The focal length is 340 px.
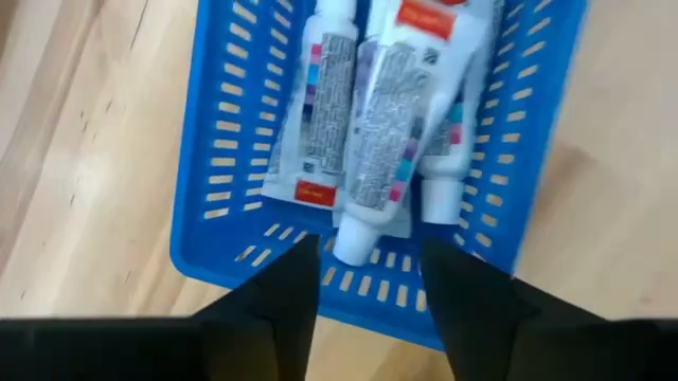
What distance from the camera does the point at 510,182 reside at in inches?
4.12

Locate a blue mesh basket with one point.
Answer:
(228, 148)

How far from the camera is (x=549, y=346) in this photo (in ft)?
0.164

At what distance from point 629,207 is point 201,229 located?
17.2 centimetres

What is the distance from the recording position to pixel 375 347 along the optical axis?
0.169 m

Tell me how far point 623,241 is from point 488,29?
10.4 centimetres

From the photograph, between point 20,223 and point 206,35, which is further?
point 20,223

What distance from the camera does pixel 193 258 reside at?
12.2 cm

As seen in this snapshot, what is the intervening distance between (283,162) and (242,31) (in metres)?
0.056

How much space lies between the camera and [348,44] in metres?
0.133

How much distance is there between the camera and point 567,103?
0.461ft

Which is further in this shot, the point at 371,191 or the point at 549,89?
the point at 371,191

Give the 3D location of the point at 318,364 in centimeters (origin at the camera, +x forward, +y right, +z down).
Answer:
(17.7, -1.2, 8.8)

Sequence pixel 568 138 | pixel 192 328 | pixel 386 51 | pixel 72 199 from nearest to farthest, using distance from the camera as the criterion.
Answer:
pixel 192 328 → pixel 386 51 → pixel 568 138 → pixel 72 199

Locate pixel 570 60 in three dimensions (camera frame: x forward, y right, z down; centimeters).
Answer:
(9.3, 6.2, -3.6)

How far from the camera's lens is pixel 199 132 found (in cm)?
11.9

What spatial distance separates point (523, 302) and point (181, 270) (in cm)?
10.6

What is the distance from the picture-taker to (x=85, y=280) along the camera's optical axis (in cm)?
20.2
